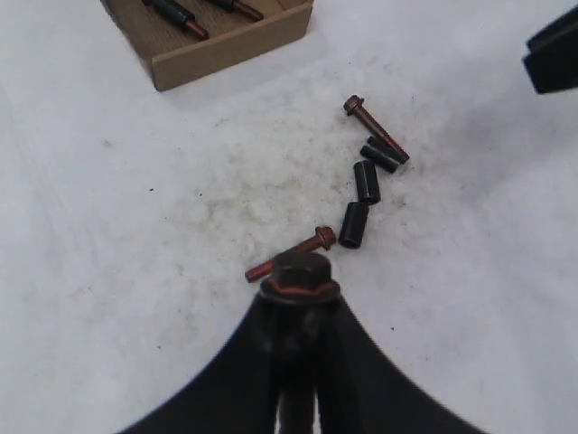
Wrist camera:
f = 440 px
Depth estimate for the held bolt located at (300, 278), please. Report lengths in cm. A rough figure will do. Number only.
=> 10
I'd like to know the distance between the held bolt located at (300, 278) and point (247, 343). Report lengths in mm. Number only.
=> 22
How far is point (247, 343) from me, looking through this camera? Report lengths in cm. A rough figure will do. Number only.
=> 9
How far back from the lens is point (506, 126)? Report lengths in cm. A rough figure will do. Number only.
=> 42
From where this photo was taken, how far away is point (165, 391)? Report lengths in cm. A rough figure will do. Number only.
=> 30
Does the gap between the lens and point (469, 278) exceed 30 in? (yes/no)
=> No
